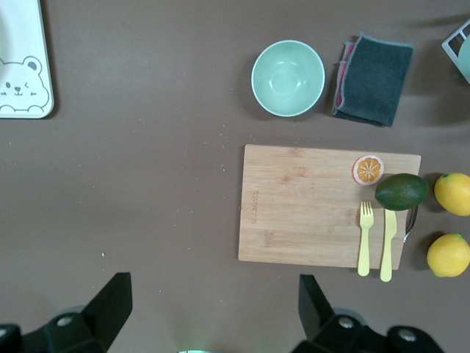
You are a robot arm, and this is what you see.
In this picture, how far from the camera is the cutting board at (302, 196)?
~0.549 meters.
The cutting board at (302, 196) right of the gripper?
Yes.
